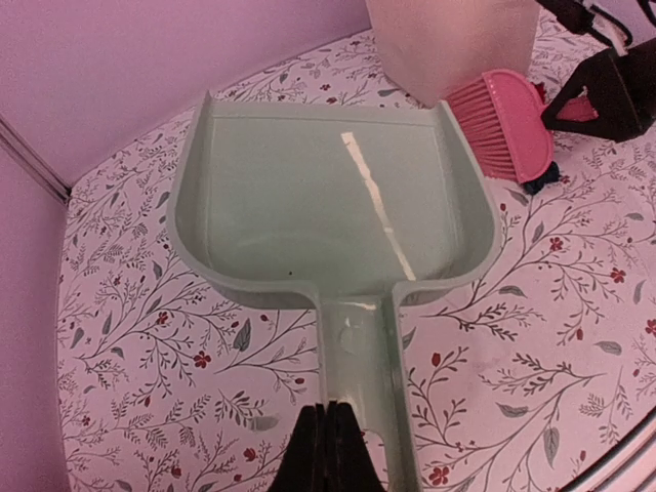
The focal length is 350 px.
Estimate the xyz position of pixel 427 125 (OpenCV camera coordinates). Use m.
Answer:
(0.060, -0.068, 0.190)

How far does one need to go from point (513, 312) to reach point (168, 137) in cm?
56.2

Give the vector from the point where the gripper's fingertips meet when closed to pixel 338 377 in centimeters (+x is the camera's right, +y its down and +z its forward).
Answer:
(0.4, -0.8, 1.2)

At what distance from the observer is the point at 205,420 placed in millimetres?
281

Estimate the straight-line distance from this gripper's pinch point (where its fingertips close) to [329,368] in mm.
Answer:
18

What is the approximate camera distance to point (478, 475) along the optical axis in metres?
0.209

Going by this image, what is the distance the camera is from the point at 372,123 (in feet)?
0.615

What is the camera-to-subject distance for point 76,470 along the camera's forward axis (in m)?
0.271

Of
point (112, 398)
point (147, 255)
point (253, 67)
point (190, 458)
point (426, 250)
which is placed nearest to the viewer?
point (426, 250)

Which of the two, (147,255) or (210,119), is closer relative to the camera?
(210,119)

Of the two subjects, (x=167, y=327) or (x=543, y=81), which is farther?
(x=543, y=81)

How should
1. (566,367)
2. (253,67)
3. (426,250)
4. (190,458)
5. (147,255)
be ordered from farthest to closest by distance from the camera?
(253,67)
(147,255)
(190,458)
(566,367)
(426,250)

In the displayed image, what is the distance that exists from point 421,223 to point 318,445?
11.8 centimetres

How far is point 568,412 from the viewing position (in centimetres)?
21.1

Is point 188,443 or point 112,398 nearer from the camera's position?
point 188,443

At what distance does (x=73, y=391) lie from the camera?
32.7 cm

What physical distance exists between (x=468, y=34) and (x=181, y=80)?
1.601 ft

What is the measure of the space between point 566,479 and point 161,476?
1.166ft

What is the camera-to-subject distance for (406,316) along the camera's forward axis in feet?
0.961

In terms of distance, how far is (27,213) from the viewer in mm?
473

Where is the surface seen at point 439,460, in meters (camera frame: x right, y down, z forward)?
(0.088, 0.169, 0.223)

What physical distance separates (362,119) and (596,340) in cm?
26.8

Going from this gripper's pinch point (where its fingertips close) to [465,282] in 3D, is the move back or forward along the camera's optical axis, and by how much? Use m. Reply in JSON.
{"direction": "forward", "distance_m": 0.024}

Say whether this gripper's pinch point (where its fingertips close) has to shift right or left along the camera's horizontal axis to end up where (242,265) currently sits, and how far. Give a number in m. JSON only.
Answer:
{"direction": "left", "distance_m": 0.036}

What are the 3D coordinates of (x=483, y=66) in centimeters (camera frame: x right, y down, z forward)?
(17.9, -19.9, 33.5)

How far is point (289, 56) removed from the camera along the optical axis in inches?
23.45

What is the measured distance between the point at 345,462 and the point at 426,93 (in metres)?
0.420
